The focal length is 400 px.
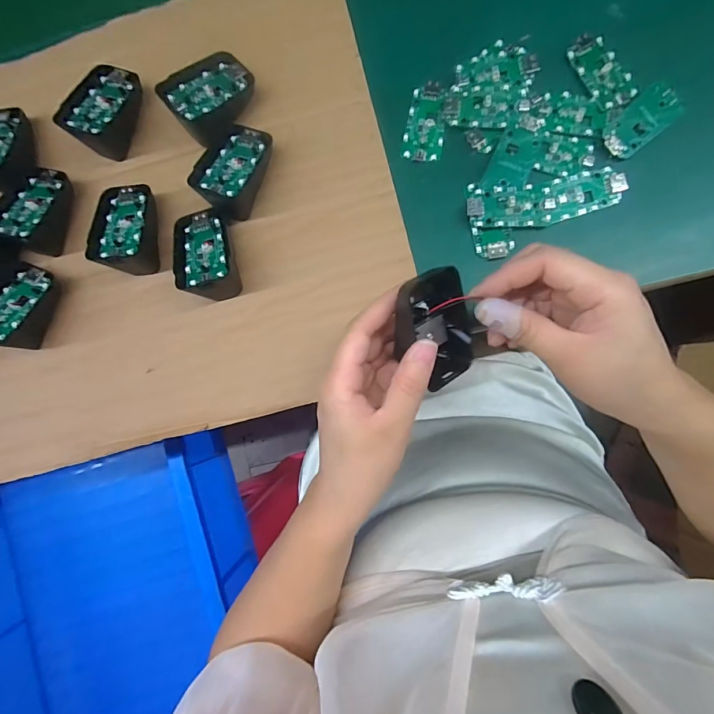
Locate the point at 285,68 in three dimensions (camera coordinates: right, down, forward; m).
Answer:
(-0.060, -0.241, 0.333)

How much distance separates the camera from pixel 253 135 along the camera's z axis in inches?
12.38

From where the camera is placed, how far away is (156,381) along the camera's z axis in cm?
32.9

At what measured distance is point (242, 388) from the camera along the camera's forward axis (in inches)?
12.75

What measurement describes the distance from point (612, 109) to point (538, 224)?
4.16 inches

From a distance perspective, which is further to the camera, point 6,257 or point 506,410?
point 506,410

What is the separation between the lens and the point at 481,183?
31.2cm

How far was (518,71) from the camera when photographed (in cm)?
31.5

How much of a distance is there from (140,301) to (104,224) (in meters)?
0.064

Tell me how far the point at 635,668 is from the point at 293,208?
0.351 metres

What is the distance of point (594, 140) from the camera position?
0.305 metres

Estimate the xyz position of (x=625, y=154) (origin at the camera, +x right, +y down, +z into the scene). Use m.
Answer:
(0.203, -0.153, 0.301)

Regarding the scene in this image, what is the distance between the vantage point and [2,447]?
1.112ft

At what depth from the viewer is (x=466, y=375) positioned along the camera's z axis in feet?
1.480

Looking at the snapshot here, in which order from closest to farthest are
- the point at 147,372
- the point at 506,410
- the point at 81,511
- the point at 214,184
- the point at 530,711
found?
1. the point at 530,711
2. the point at 214,184
3. the point at 147,372
4. the point at 506,410
5. the point at 81,511

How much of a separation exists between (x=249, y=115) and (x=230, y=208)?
0.263 feet

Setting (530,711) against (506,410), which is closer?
(530,711)

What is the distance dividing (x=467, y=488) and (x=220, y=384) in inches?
8.64

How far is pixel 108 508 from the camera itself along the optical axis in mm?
632

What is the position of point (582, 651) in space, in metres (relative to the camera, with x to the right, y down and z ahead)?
(0.106, 0.139, 0.189)

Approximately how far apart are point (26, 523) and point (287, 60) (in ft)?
2.401

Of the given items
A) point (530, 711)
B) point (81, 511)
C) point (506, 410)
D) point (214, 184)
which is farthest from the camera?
point (81, 511)

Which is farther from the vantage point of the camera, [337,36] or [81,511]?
[81,511]
